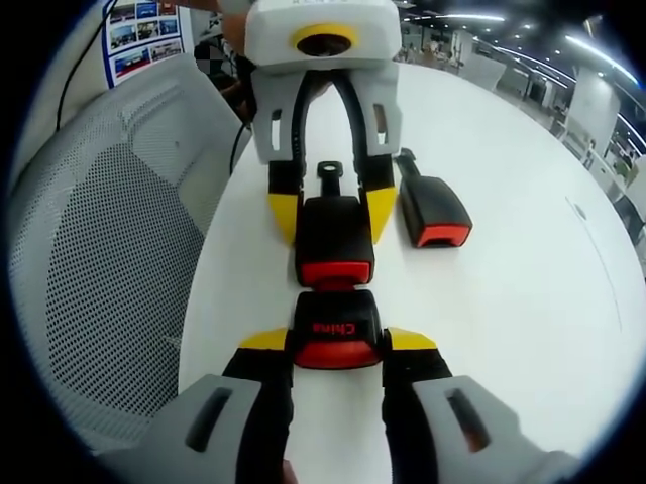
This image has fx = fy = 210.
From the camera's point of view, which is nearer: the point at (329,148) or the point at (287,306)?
The point at (287,306) is closer to the camera.

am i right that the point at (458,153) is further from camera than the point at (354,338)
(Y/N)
Y.

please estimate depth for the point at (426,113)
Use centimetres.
34.6cm or so.

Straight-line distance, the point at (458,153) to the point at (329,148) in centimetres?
Straight line: 19.6cm.

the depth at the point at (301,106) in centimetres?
10.8cm or so.

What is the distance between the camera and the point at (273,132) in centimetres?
The depth is 11.2cm.

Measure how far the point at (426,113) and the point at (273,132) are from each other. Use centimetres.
I'd say 38.2cm.

